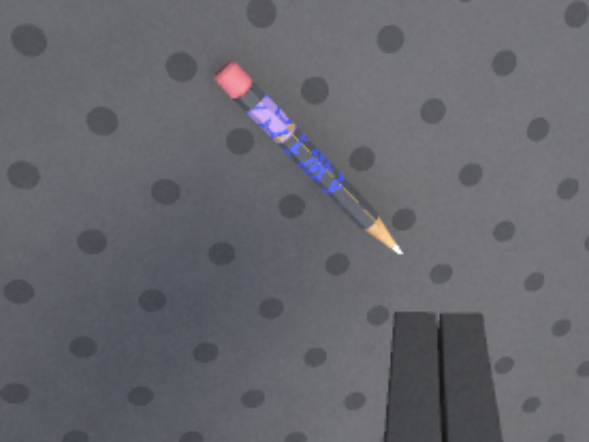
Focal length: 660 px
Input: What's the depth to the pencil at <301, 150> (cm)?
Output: 20.8 cm or so.
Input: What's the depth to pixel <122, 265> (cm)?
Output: 22.7 cm or so.
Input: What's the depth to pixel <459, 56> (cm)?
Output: 20.8 cm or so.
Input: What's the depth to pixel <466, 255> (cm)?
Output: 24.2 cm or so.
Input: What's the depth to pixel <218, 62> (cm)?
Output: 20.1 cm or so.
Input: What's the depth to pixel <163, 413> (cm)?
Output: 25.6 cm or so.
